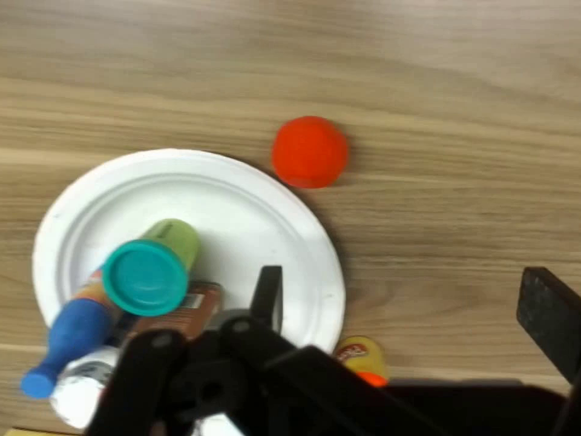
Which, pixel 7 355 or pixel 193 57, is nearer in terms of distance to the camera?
pixel 193 57

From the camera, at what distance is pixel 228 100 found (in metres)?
0.285

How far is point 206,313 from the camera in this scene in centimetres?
30.0

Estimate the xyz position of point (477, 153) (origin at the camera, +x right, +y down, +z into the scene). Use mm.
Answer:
(121, -42, 280)

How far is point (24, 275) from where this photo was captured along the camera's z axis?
1.145ft

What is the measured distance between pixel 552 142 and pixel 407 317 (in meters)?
0.157

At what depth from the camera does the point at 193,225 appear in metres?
0.318

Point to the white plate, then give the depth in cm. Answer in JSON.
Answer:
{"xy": [317, 260], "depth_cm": 29.9}

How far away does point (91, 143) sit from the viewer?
1.000 feet

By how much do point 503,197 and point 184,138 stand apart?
0.215m

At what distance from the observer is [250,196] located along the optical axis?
29.1 centimetres

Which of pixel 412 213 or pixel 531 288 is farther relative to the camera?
pixel 412 213

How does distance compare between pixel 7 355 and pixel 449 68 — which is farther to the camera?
pixel 7 355

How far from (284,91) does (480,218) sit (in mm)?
156

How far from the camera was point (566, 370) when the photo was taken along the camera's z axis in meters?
0.127

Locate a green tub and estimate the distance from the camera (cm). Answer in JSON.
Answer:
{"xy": [147, 275], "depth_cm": 27.5}

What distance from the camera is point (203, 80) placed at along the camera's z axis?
0.282 m

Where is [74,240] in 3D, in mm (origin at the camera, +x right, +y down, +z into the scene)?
(-151, 16, 321)

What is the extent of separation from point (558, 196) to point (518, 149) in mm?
44
